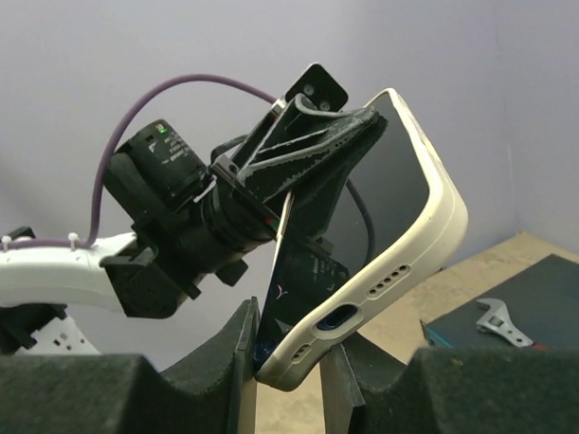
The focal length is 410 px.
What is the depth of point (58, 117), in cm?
64.1
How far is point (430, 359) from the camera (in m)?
0.033
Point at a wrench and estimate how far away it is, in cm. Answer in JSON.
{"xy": [495, 322], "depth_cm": 63.2}
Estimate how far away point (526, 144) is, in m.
0.824
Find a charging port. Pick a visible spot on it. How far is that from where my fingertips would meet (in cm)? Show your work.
Where the fingertips would meet: at (292, 285), depth ≈ 14.8 cm
Charging port: at (344, 311), depth ≈ 10.5 cm
Ahead = object depth − fingertip depth = 10.5 − 14.8 = -4.3 cm
Right of the fingertips ≈ 1.4 cm
Down from the fingertips ≈ -0.1 cm
Straight-line distance = √(ahead² + right² + down²) = √((-4.3)² + 1.4² + (-0.1)²) = 4.5 cm
